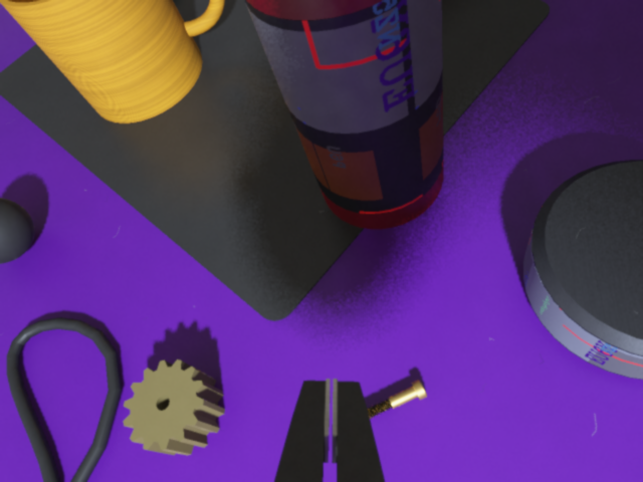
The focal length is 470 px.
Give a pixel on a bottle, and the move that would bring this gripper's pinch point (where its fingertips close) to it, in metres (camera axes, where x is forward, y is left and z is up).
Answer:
[363,99], offset (0.060, -0.012, 0.083)

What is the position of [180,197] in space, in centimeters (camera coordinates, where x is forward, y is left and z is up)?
(28.6, 8.5, 2.6)

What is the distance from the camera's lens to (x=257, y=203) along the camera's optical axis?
0.885 ft

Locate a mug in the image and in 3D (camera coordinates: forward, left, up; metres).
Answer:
[120,50], at (0.284, 0.121, 0.115)

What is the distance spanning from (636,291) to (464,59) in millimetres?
176

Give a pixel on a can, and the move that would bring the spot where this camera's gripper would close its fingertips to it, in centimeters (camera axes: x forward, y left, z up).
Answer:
(592,266), offset (7.0, -9.9, 2.4)

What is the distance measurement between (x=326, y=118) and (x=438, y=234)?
9.2 centimetres

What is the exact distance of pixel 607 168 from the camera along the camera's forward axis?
0.194 metres

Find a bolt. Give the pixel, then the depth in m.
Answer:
(399, 399), 0.196 m

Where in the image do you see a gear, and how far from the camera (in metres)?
(182, 413), 0.198 metres

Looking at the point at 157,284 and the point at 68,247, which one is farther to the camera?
the point at 68,247

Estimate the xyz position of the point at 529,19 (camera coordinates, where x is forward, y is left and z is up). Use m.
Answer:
(0.290, -0.128, 0.136)

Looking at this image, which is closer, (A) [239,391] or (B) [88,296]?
(A) [239,391]

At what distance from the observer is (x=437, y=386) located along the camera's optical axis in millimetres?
201

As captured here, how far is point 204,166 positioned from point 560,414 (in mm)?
229

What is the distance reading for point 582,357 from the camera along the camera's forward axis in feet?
0.620

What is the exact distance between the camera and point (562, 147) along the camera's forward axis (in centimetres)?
24.4

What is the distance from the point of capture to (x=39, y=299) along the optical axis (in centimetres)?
27.4

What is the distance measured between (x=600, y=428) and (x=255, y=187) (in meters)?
0.202

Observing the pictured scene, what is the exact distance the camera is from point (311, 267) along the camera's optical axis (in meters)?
0.242

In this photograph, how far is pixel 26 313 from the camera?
271 millimetres

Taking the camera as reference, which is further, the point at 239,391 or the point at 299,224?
the point at 299,224
